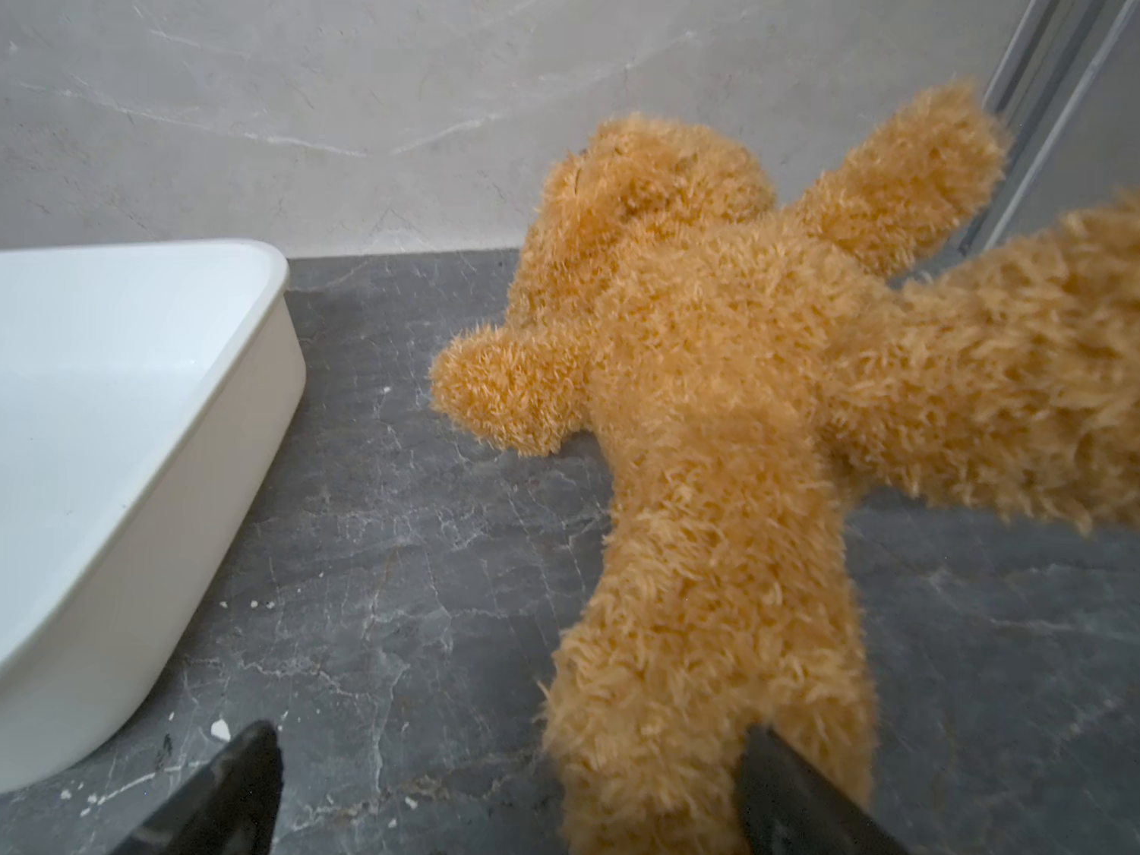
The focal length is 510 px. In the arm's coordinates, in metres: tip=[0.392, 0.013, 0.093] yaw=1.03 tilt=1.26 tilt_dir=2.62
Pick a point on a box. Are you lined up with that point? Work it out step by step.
Box: pixel (225, 443)
Going straight down, the gripper lands at: (539, 848)
Offset right in the image ≈ -0.123 m
Offset up in the image ≈ 0.120 m
Image right, in the arm's axes = (cos(yaw), sin(yaw)) = (cos(1.03), sin(1.03)) = (0.515, 0.857)
Image up, in the arm's axes = (-sin(yaw), cos(yaw)) = (-0.857, 0.515)
Move = offset right · image right + offset up · image up = -0.123 · (0.515, 0.857) + 0.120 · (-0.857, 0.515) = (-0.166, -0.044) m
Goal = tip + move = (0.392, 0.013) + (-0.166, -0.044) = (0.226, -0.031) m
Distance to move = √((-0.166)² + (-0.044)²) = 0.172 m
Lined up (within 0.02 m)? 0.172 ≥ 0.02, so no
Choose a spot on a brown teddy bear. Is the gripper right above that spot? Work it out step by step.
Brown teddy bear: pixel (721, 378)
Going straight down, the gripper lands at: (539, 848)
Offset right in the image ≈ 0.063 m
Offset up in the image ≈ 0.097 m
Image right, in the arm's axes = (cos(yaw), sin(yaw)) = (cos(1.03), sin(1.03)) = (0.515, 0.857)
Image up, in the arm's axes = (-sin(yaw), cos(yaw)) = (-0.857, 0.515)
Move = offset right · image right + offset up · image up = 0.063 · (0.515, 0.857) + 0.097 · (-0.857, 0.515) = (-0.051, 0.104) m
Goal = tip + move = (0.392, 0.013) + (-0.051, 0.104) = (0.341, 0.117) m
Distance to move = √((-0.051)² + 0.104²) = 0.116 m
Lined up (within 0.02 m)? 0.116 ≥ 0.02, so no
